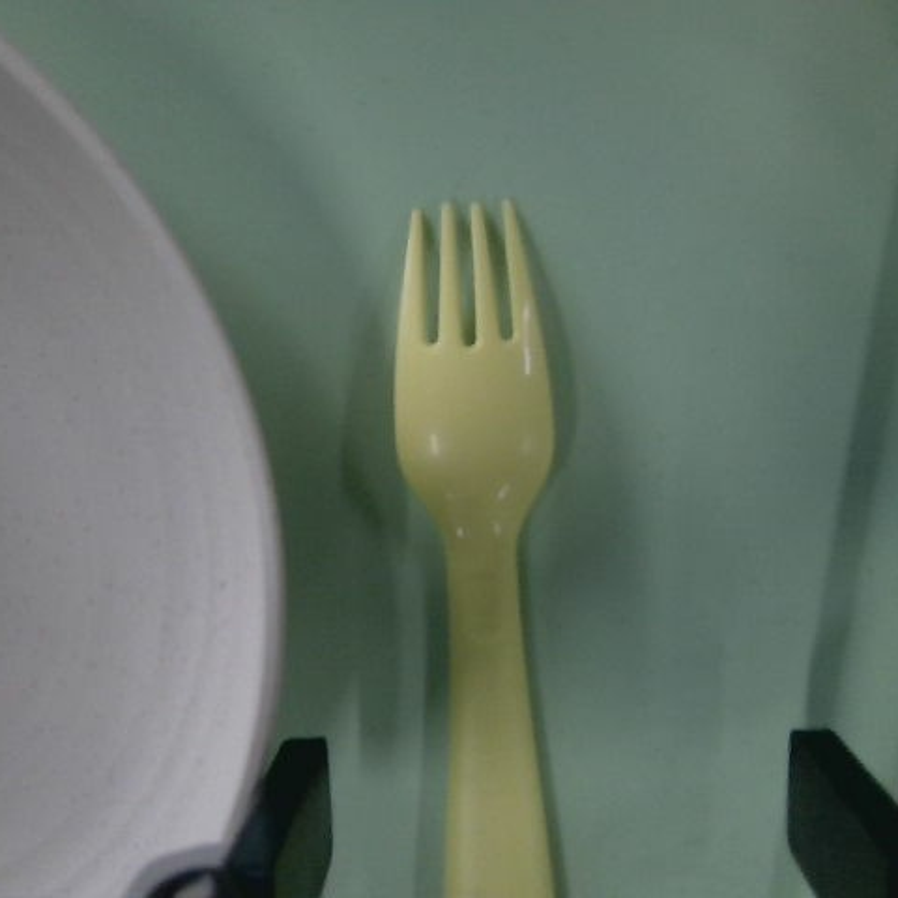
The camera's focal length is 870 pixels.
the plate near x=85, y=537 distance from viewpoint ... 149 mm
the plate near x=85, y=537 left-right relation to gripper ... Left
offset from gripper axis to the fork ... 15 mm left, 69 mm up
required vertical end effector shift to the plate near x=85, y=537, wrist frame ... 44 mm up
